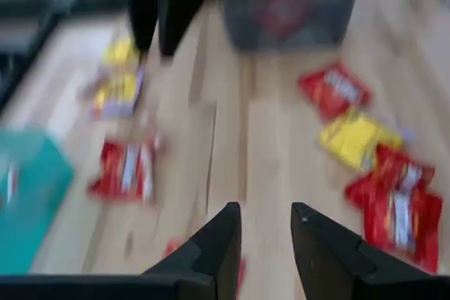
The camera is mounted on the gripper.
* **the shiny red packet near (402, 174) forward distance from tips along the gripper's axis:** 167 millimetres
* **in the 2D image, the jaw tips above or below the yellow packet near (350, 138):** below
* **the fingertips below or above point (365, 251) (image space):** above
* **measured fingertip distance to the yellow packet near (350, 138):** 248 millimetres
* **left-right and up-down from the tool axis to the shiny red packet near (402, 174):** 148 millimetres right, 51 millimetres down
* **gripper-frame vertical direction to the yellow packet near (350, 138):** down
